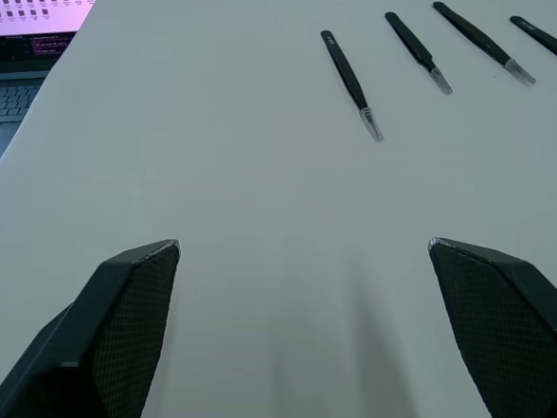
[request] depth of the tweezers at pixel 350,81
Measure in centimetres.
[reply] Around 23.8 cm.
[request] Range to the spot at 409,403? Measure in centimetres.
[reply] Roughly 12.2 cm.
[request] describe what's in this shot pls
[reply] A pale tabletop with several black tweezers along the upper right, part of a laptop in the top left corner, and two dark gripper jaws at the bottom.
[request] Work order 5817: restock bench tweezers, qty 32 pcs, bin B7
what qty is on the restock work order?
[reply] 32 pcs
[request] How far back from the lens is the spot at 109,313? Measure in centimetres.
[reply] It's roughly 6.1 cm from the lens.
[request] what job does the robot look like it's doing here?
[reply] It looks set up to pick up or sort small hand tools on a table, with nothing between the jaws yet.
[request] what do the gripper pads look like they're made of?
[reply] They look like black textured rubber or plastic.
